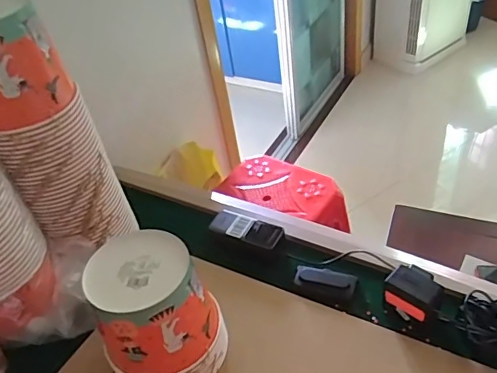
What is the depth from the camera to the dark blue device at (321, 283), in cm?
78.6
